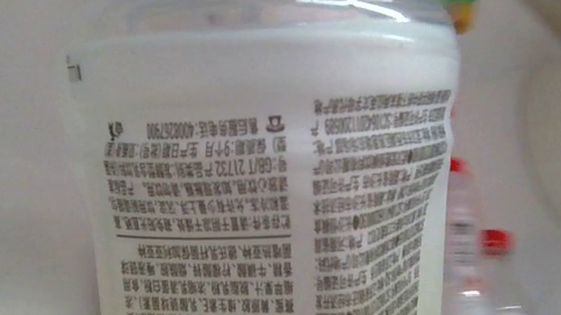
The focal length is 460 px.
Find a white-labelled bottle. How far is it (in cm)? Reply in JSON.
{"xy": [275, 210], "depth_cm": 6.1}
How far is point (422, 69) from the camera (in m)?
0.064
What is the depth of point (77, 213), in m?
0.230
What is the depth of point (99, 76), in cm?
6.2
